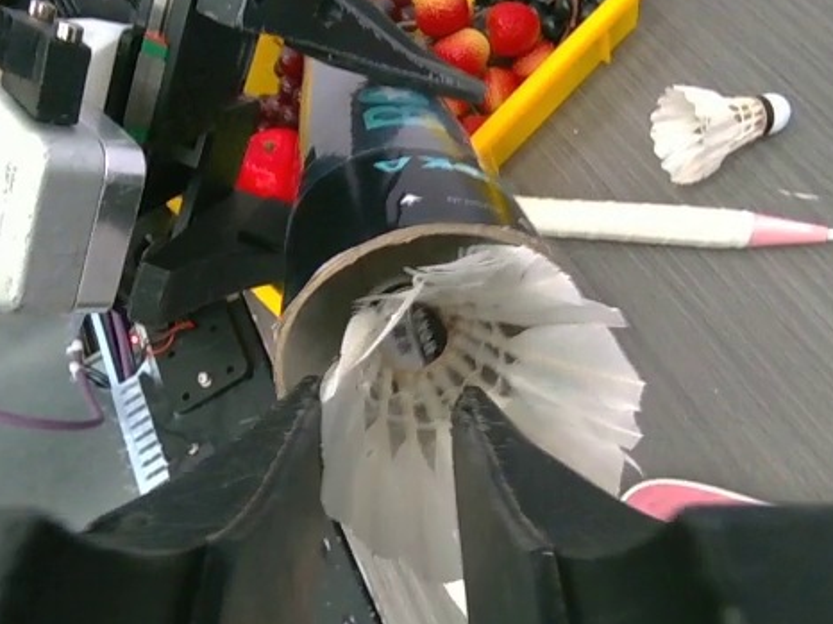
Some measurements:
Query: My fingers vs the white feather shuttlecock @ <524, 360>: how far apart, left to right (mm)? Roughly is fine. Number only. Use signs: + is right.
Result: +29
Query: How far forward, along the gripper's axis, is the white feather shuttlecock @ <524, 360> from the tips of the jaws (mm)? Roughly is fine. Number only.
Result: 7
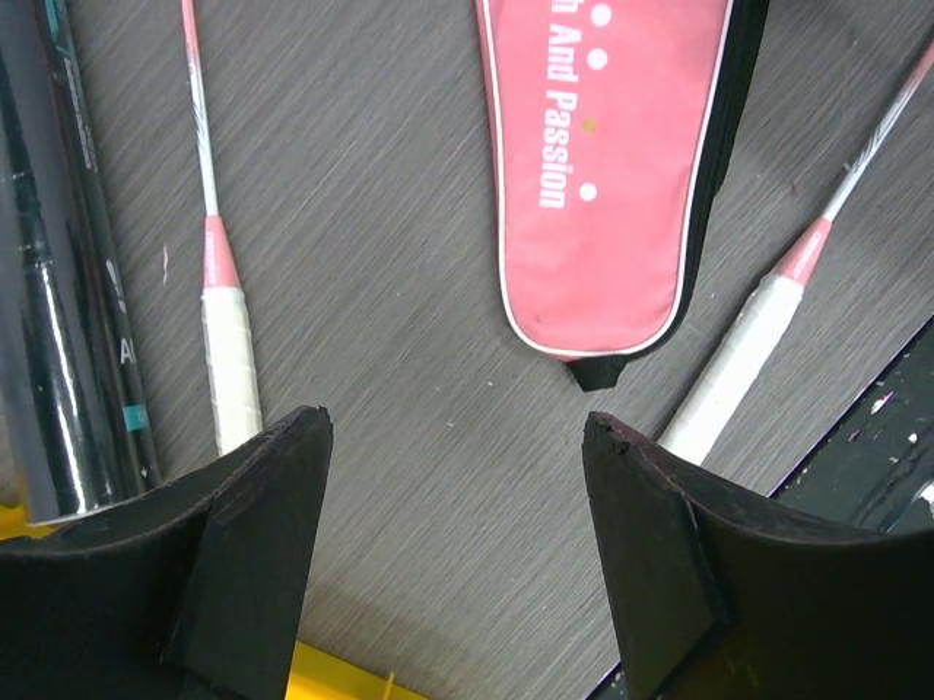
Query: My fingers vs the long black glossy tube @ <59, 292>: how far apart, left to right (mm)? Roughly is fine. Number only. Positive means right.
Result: -212
Query: How far forward, along the gripper's axis, is the long black glossy tube @ <59, 292> from the tips of the jaws (mm)? Roughly is fine. Number only.
Result: 136
